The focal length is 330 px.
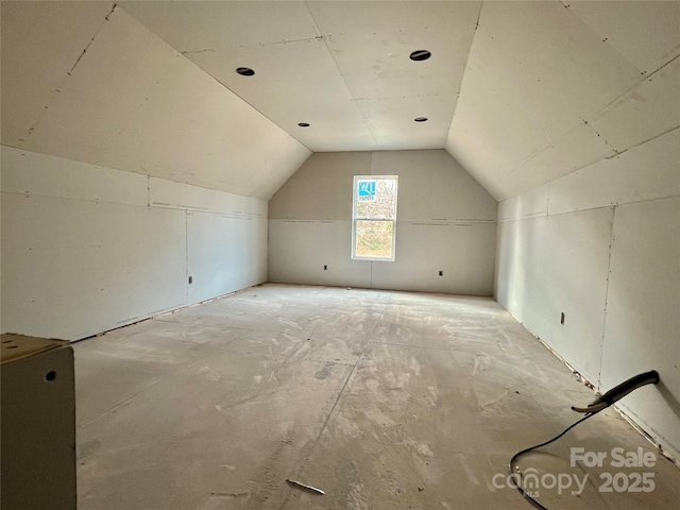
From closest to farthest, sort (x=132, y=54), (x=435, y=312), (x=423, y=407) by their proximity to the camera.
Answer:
(x=423, y=407)
(x=132, y=54)
(x=435, y=312)

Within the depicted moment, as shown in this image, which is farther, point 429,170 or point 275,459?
point 429,170

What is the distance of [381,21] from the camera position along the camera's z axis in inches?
90.5

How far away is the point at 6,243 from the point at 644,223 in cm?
445

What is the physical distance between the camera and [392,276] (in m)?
6.39

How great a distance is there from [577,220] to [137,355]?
13.0ft

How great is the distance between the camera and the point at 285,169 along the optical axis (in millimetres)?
6238

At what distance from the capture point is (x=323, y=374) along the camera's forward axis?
2594 millimetres

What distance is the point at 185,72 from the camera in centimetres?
296

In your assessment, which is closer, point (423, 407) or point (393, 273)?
point (423, 407)

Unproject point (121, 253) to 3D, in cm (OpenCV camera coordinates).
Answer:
(-237, -2, 357)

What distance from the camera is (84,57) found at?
232cm

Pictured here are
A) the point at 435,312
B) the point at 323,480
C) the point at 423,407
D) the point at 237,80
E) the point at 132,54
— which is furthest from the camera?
the point at 435,312

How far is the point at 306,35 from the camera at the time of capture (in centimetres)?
249

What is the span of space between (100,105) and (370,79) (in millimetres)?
2375

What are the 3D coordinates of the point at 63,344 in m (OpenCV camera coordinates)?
(-0.63, 0.20, 0.74)

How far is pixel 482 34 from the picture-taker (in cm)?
233

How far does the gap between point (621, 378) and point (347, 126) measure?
4.10 m

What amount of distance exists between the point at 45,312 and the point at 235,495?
8.53 ft

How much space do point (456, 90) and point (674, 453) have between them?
3247mm

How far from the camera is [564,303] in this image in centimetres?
299

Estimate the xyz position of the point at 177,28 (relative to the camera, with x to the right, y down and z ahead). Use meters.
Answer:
(-1.18, -1.65, 2.40)

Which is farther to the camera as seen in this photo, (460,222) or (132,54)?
(460,222)
